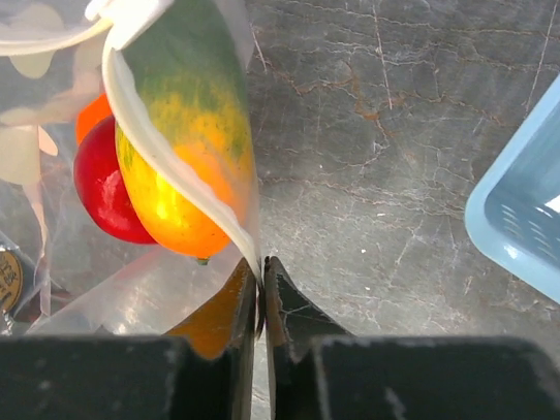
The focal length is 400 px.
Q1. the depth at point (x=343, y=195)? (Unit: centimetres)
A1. 26.9

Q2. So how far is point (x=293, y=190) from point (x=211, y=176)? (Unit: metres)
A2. 0.139

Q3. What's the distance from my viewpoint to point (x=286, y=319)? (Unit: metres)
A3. 0.088

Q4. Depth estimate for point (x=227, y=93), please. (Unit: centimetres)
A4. 16.7

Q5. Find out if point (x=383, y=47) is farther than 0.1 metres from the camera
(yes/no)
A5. yes

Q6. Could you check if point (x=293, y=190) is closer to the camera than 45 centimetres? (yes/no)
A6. yes

